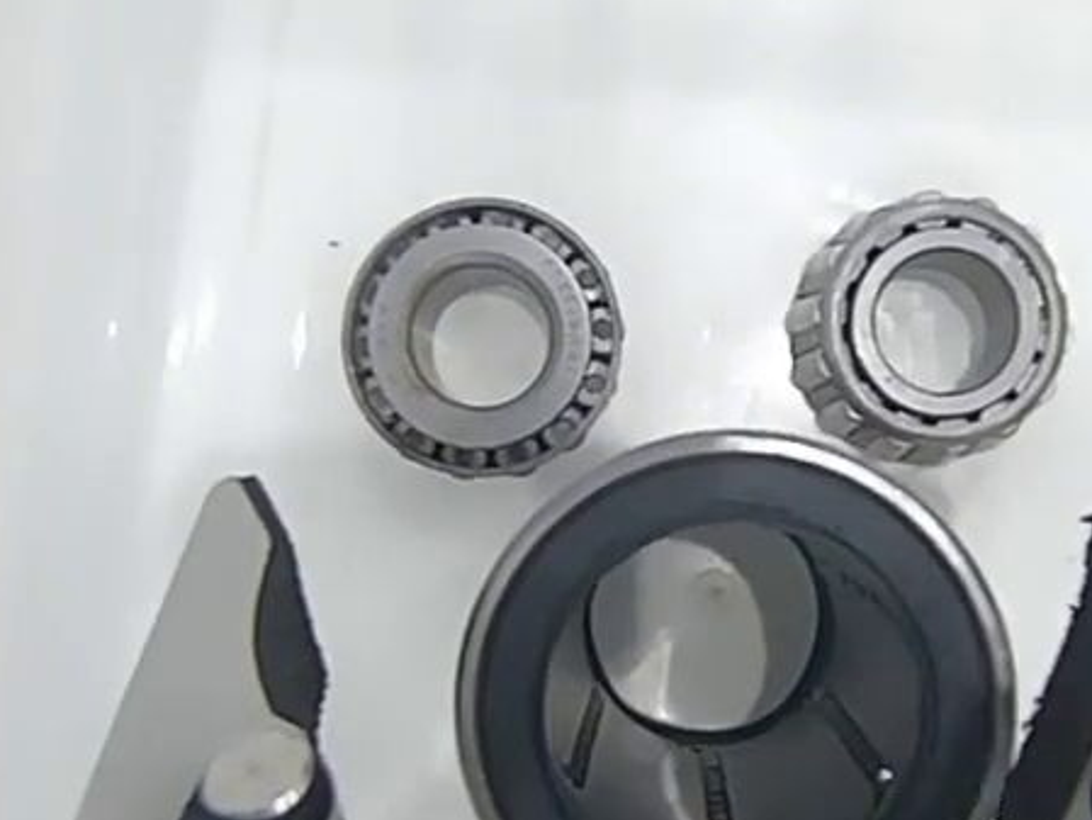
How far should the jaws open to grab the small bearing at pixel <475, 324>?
~3.8 centimetres

